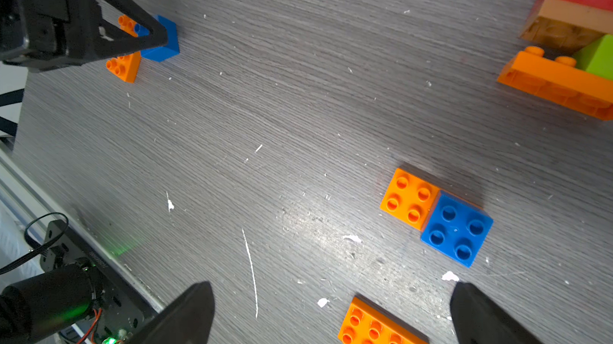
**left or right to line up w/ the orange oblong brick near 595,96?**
right

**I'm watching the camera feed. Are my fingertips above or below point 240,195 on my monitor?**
below

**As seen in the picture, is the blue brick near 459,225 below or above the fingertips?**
above

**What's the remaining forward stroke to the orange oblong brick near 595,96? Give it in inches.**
2.6 inches

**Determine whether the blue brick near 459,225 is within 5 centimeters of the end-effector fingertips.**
no

